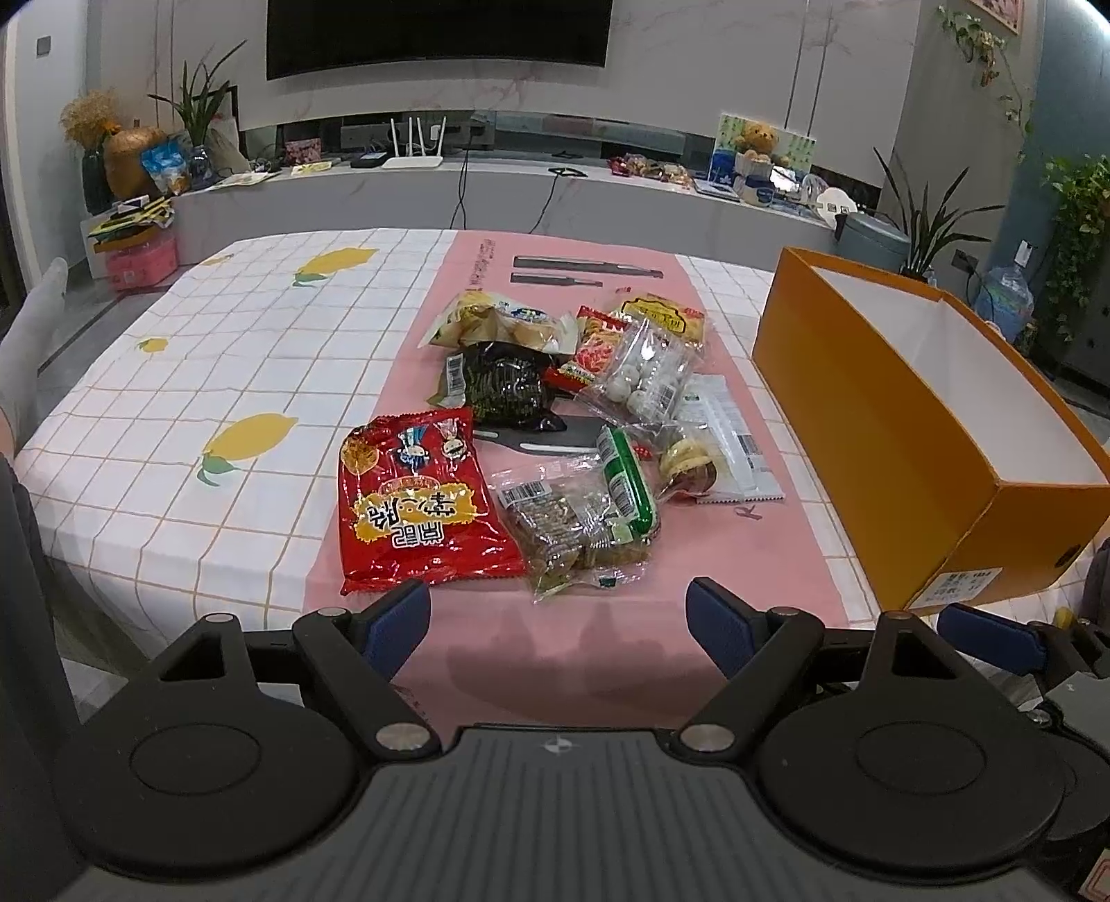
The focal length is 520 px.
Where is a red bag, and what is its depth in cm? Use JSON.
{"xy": [417, 515], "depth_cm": 25.2}
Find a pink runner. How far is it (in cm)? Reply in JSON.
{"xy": [580, 659], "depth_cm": 23.0}
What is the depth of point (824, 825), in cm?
4.2
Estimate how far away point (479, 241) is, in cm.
60.8
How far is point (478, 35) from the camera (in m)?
1.198
